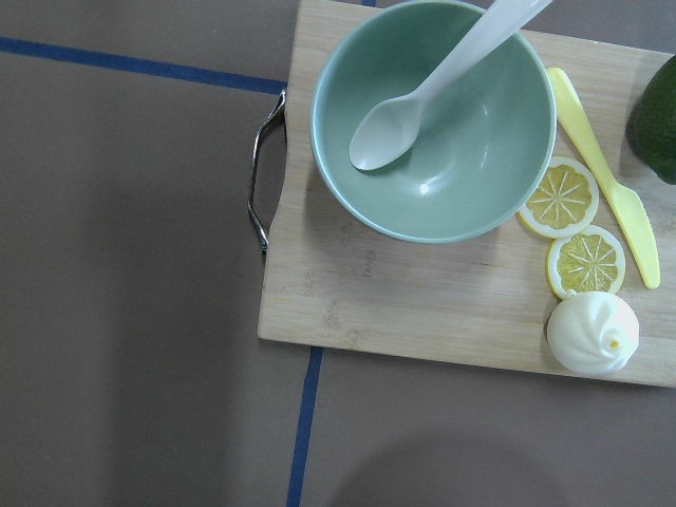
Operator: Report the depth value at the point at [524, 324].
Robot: 355 mm
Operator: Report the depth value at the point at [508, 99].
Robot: 301 mm
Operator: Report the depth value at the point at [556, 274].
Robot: 355 mm
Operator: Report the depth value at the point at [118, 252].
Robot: 346 mm
